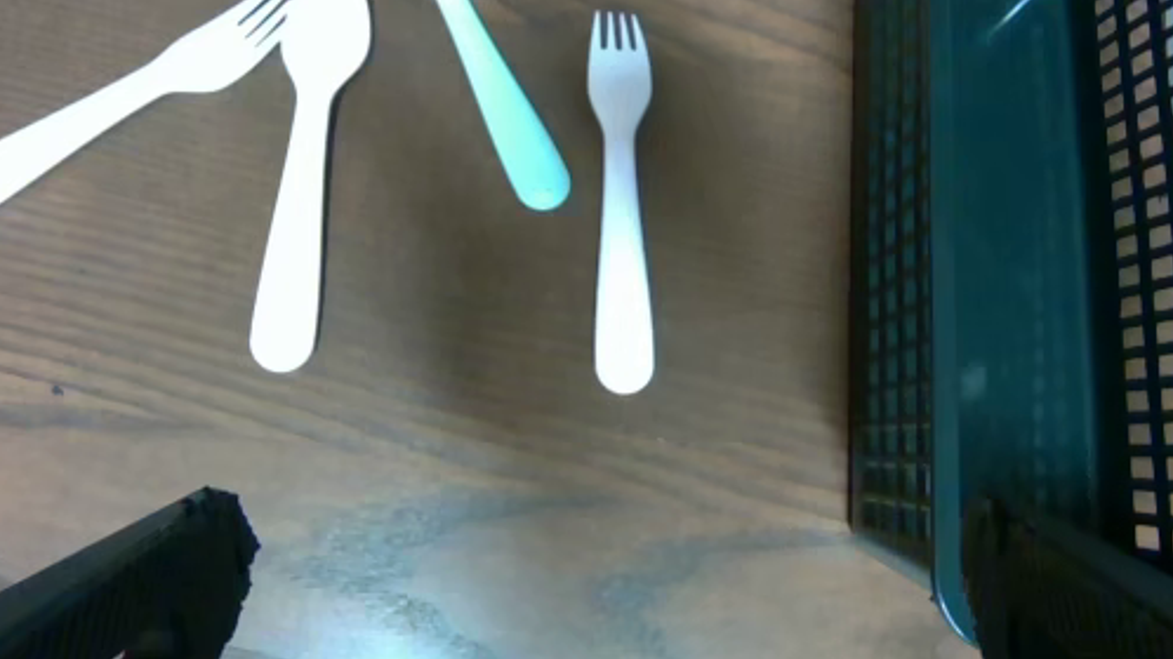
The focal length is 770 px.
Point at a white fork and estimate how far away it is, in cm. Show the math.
Position in the image: (620, 78)
Opposite edges: (620, 15), (623, 394)
Apparent size = √((623 - 620)² + (394 - 15)²) = 379 px
Real size ≈ 15.8 cm
Depth = focal length · real size / apparent size = 770 · 15.8 / 379 = 32.1 cm
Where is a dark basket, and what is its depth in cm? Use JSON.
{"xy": [1091, 358], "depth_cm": 31.0}
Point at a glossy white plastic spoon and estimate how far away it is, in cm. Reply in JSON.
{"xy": [326, 31], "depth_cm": 30.4}
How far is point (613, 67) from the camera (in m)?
0.316
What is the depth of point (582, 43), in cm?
32.0
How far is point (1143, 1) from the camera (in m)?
0.307
